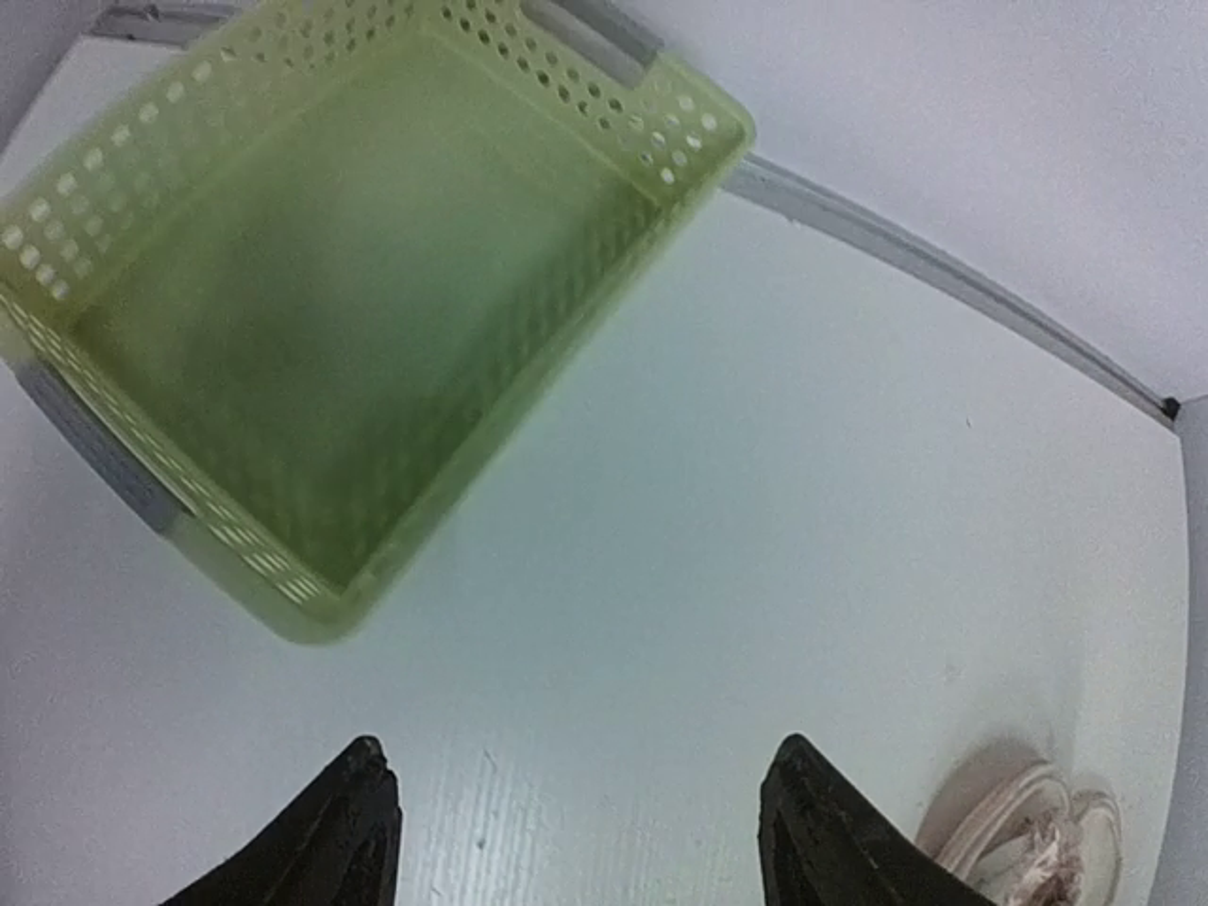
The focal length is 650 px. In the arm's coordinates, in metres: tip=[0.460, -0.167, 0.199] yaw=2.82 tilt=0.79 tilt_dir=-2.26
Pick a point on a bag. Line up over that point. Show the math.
Bag: pixel (1035, 863)
Where the gripper would land: (439, 678)
Offset right in the picture ≈ 0.347 m
Offset up in the picture ≈ -0.151 m
Picture right, in the arm's axes = (cos(yaw), sin(yaw)) = (cos(2.82), sin(2.82)) = (-0.949, 0.316)
Picture up, in the arm's axes = (-sin(yaw), cos(yaw)) = (-0.316, -0.949)
Move = offset right × picture right + offset up × picture up = 0.347 × (-0.949, 0.316) + (-0.151) × (-0.316, -0.949) = (-0.282, 0.253) m
Target = tip + move = (0.460, -0.167) + (-0.282, 0.253) = (0.178, 0.086) m
Distance to move = √((-0.282)² + 0.253²) = 0.379 m
Lined up to begin with (within 0.02 m)? 0.379 ≥ 0.02, so no
